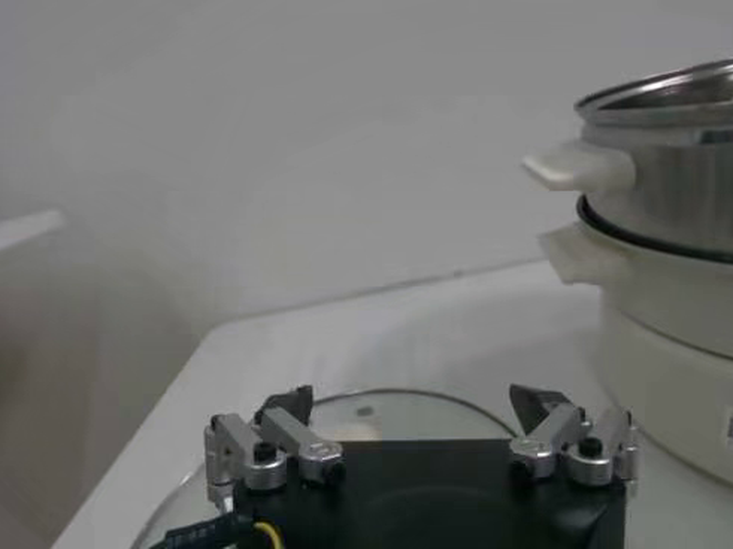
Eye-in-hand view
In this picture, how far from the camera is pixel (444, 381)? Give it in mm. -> 448 millimeters
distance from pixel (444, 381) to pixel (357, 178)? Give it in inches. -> 12 inches
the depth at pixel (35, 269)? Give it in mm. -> 705 millimeters
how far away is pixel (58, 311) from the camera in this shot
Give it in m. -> 0.73 meters
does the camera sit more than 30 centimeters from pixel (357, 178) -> Yes
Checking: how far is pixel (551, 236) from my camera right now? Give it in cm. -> 35 centimeters
